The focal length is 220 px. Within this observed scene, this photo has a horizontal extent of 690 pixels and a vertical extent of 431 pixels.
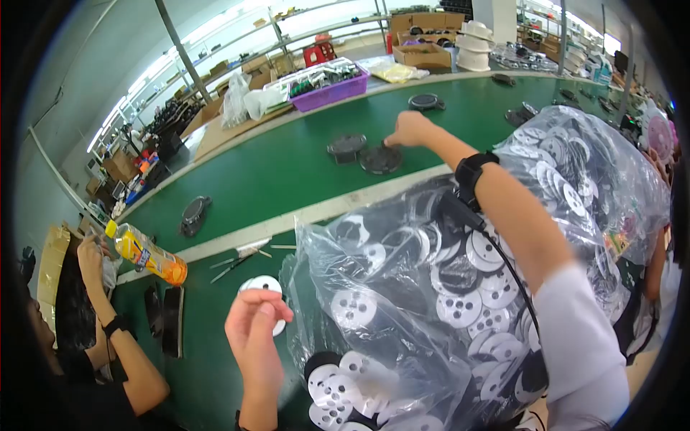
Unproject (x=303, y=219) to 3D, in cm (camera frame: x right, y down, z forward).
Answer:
(-8.7, 1.4, 39.1)

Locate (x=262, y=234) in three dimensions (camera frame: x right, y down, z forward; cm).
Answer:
(-16.8, 4.4, 39.2)

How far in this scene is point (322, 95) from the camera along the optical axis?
61.0cm

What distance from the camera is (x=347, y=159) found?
460 mm

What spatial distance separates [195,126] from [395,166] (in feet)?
5.98

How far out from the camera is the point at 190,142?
876mm

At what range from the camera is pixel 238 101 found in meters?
0.72

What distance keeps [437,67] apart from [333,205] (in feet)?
2.40

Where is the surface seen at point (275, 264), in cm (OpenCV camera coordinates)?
(-12.9, 8.9, 35.3)

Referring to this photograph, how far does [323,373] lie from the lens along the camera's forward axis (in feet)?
0.74

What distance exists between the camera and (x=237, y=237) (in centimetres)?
40.3

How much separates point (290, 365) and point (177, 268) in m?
0.32

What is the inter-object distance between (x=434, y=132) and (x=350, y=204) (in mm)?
187

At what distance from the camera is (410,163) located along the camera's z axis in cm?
48.3

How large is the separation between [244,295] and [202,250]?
303 millimetres

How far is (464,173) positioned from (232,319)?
0.31 m

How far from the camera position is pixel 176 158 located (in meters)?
0.83

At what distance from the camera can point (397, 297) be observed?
9.24 inches
